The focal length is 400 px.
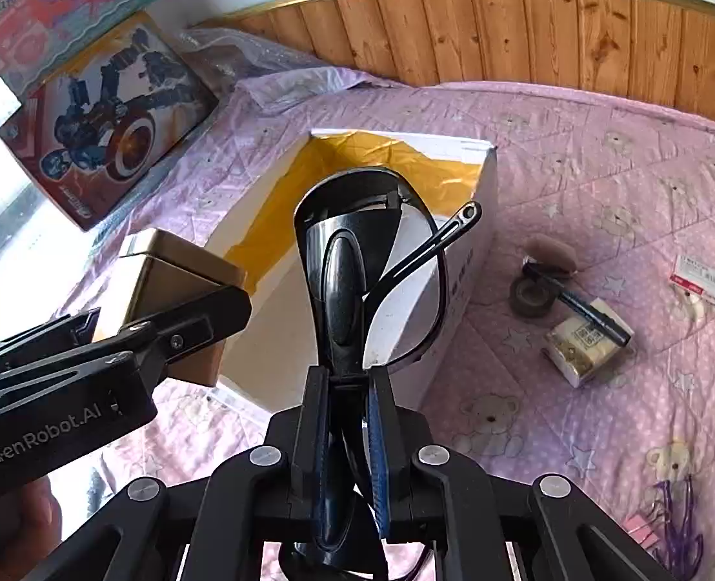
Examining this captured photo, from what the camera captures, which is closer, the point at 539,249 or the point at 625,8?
the point at 539,249

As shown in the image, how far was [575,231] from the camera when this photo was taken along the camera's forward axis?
1.336 ft

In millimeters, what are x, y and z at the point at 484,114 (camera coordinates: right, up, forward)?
(215, 292, 597)

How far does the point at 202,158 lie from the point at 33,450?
29.64 inches

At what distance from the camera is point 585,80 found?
1.758 feet

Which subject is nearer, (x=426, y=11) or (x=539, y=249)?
(x=539, y=249)

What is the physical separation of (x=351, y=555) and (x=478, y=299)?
324mm

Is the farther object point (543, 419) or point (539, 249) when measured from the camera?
point (539, 249)

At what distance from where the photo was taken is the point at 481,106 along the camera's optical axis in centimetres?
61.6

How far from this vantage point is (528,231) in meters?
0.426

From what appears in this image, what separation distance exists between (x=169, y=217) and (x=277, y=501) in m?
0.674

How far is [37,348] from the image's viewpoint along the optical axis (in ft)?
0.417

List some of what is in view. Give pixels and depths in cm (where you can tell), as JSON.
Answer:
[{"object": "small carton", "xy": [583, 351], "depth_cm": 29.9}, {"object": "red-and-white packet", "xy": [701, 278]}, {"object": "black marker", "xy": [586, 309], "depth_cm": 31.1}]

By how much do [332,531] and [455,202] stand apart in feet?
1.283

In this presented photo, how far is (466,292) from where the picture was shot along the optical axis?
1.199ft

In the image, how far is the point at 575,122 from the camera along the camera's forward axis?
530 millimetres

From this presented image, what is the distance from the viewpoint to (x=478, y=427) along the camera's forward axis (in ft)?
1.024

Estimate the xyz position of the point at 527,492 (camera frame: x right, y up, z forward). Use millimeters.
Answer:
(37, -44, 73)
